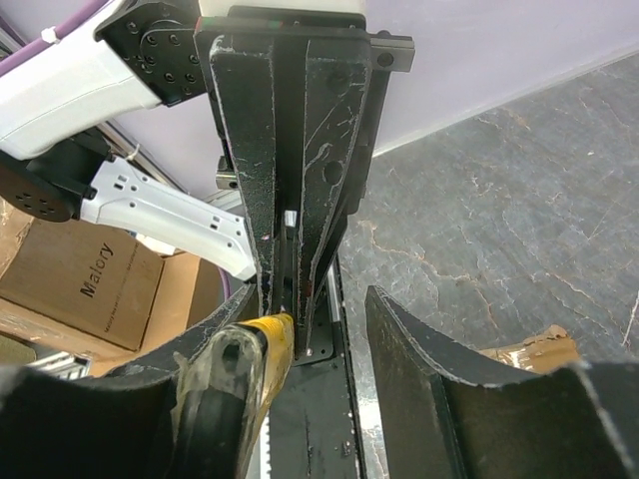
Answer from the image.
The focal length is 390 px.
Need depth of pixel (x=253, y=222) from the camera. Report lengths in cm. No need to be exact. 15cm
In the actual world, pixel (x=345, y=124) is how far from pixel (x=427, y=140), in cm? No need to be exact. 57cm
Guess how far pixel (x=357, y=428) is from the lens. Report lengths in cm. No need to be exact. 46cm
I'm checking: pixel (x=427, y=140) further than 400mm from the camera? yes
